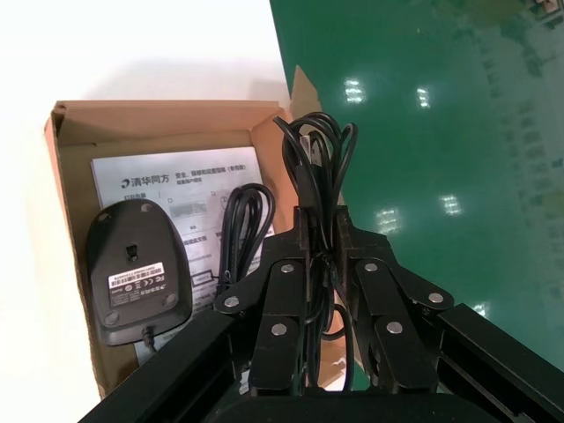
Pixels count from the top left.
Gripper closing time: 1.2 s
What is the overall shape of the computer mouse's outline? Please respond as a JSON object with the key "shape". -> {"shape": "oval"}
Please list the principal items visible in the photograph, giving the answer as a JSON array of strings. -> ["cardboard box", "computer mouse", "black cables", "printed paper", "black gripper", "green floor"]
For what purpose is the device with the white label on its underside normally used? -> Controlling a computer's pointer
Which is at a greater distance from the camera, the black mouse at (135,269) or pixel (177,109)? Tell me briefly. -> Looks like pixel (177,109).
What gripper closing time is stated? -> 1.2 s
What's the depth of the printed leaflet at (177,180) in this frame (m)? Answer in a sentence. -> The camera is 0.337 m from the printed leaflet at (177,180).
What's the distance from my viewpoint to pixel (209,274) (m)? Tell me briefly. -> Roughly 0.339 m.
